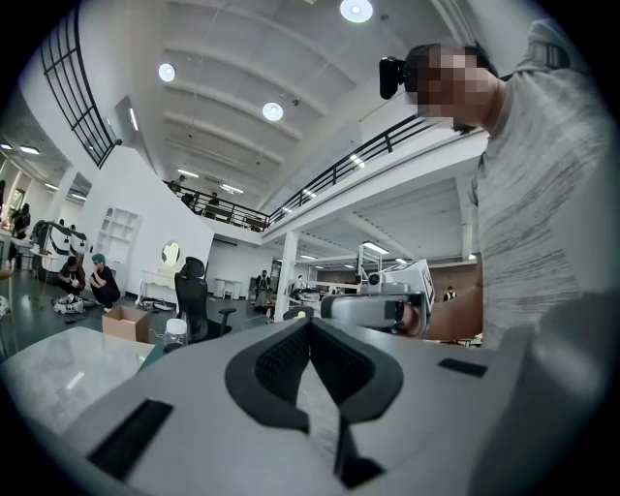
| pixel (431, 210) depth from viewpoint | 2.21 m |
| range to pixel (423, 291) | 0.16 m |
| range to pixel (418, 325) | 0.16 m |
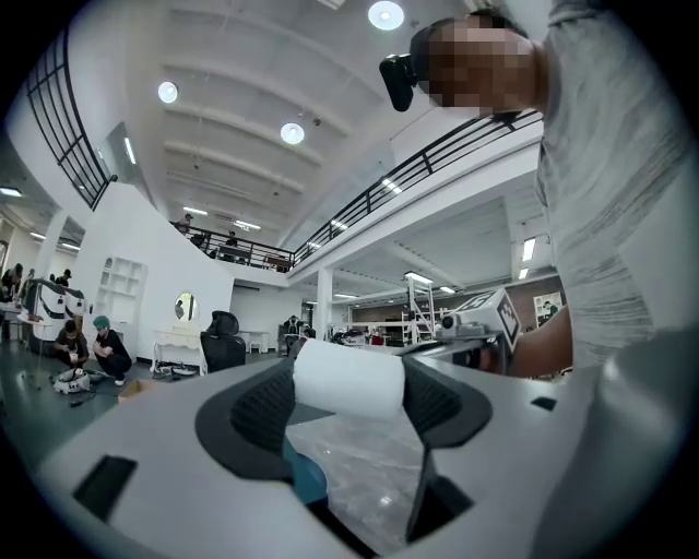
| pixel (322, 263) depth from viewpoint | 3.60 m |
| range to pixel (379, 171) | 3.54 m |
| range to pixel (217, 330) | 1.02 m |
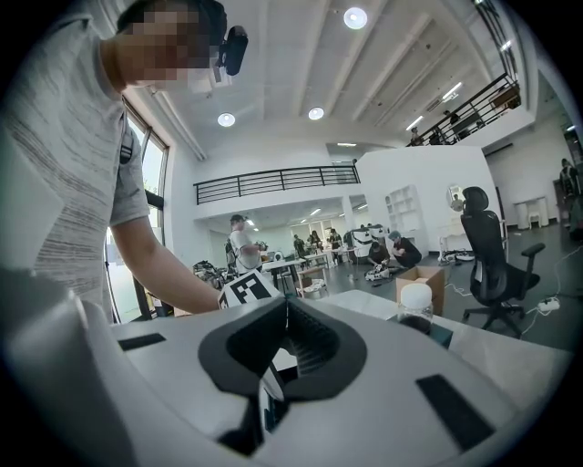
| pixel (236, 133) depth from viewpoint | 4.07 m |
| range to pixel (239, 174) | 4.12 m |
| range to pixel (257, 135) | 4.17 m |
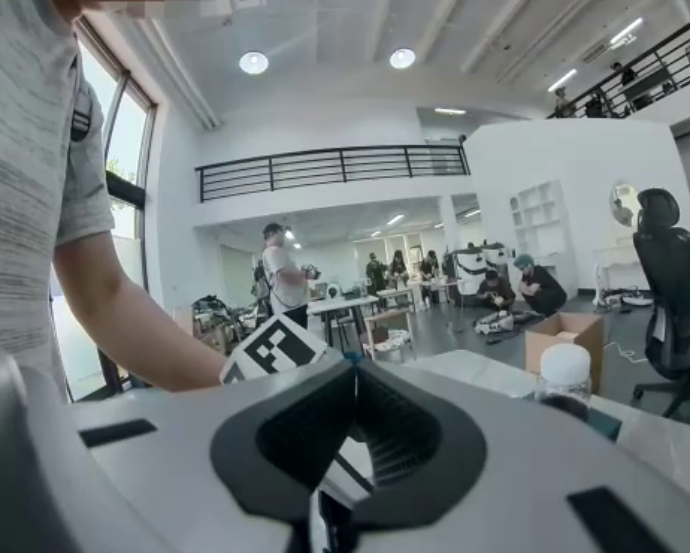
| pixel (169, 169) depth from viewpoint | 3.06 m |
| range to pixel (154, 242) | 2.90 m |
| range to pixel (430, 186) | 4.30 m |
